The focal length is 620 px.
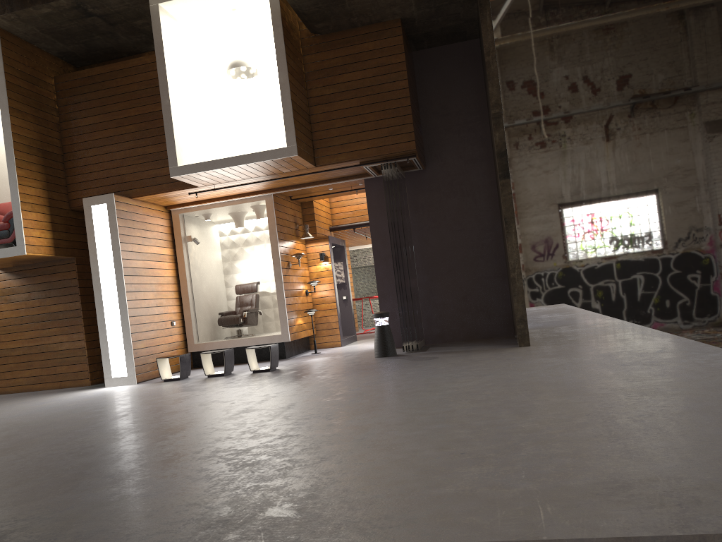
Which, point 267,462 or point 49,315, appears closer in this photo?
point 267,462

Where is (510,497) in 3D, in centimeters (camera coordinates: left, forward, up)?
(-64, 265, -83)

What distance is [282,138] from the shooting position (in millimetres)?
10713

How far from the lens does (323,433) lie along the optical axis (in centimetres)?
443

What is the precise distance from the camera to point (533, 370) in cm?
625

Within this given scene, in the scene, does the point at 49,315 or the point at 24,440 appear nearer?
the point at 24,440

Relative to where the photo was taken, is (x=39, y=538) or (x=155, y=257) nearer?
(x=39, y=538)

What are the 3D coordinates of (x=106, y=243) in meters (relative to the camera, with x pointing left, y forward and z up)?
(4.11, 10.06, 0.94)

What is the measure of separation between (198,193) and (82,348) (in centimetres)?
333

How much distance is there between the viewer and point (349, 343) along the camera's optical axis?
13.5 metres

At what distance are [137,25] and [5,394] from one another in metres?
6.72

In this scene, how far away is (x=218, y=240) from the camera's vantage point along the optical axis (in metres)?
13.2

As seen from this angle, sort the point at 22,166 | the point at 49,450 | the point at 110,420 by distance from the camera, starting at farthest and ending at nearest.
1. the point at 22,166
2. the point at 110,420
3. the point at 49,450

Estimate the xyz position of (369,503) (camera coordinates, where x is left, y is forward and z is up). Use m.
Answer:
(-0.04, 2.79, -0.90)

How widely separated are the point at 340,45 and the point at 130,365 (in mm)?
6039

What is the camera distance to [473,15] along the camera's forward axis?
9687 mm

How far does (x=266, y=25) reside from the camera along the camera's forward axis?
10.4 metres

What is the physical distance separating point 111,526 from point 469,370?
458 cm

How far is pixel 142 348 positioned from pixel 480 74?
7299 millimetres

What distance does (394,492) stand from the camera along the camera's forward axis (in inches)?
115

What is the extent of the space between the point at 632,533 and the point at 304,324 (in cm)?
1030

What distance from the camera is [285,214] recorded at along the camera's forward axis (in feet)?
39.1

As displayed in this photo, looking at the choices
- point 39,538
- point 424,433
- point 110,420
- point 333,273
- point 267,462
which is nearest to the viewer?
point 39,538
